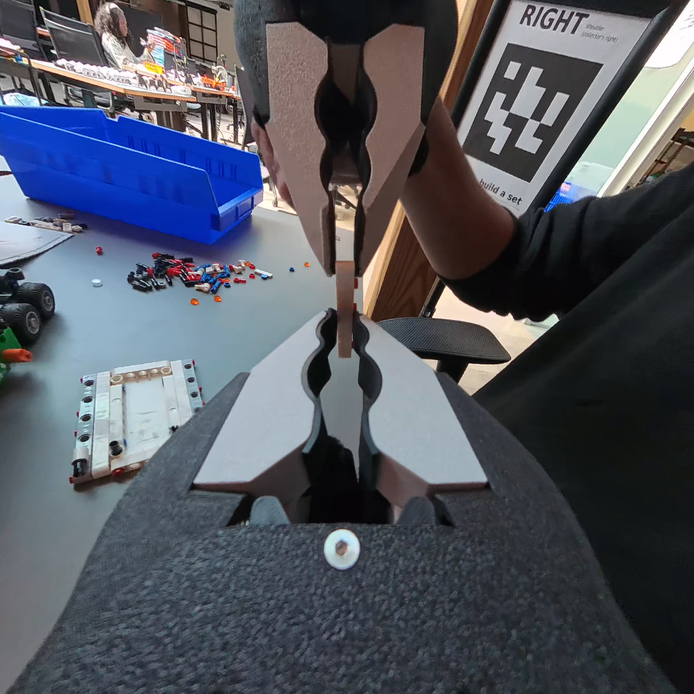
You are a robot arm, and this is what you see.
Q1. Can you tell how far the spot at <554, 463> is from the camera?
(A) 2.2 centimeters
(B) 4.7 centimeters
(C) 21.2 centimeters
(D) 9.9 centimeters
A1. (C) 21.2 centimeters

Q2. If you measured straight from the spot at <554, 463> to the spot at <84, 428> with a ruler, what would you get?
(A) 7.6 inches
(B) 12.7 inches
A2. (B) 12.7 inches

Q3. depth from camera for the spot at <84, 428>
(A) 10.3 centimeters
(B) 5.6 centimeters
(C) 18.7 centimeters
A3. (C) 18.7 centimeters

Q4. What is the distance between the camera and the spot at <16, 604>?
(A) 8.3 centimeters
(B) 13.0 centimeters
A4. (B) 13.0 centimeters

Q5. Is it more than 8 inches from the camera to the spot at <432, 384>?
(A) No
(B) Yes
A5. (A) No

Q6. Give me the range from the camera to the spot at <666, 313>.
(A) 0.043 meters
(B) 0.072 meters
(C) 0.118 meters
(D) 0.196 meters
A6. (D) 0.196 meters

